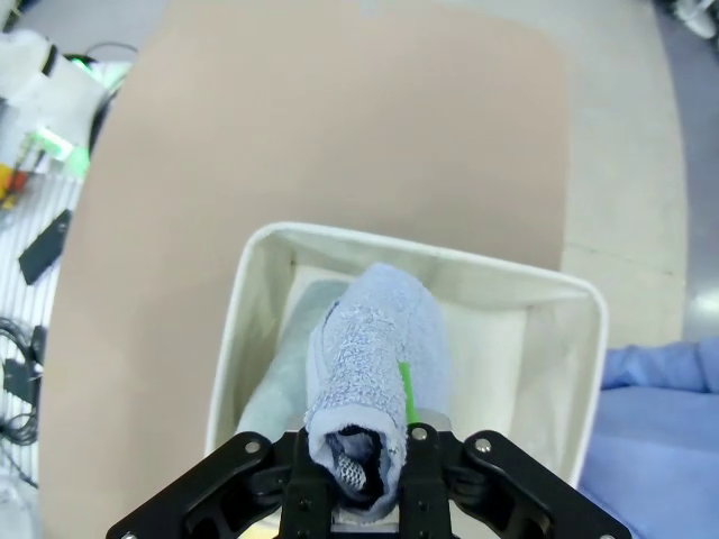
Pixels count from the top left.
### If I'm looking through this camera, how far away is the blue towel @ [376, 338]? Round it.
13 cm

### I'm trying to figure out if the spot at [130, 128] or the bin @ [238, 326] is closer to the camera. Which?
the bin @ [238, 326]

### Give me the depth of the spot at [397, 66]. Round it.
45 cm

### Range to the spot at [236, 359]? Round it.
29 cm

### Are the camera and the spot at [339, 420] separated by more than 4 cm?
yes

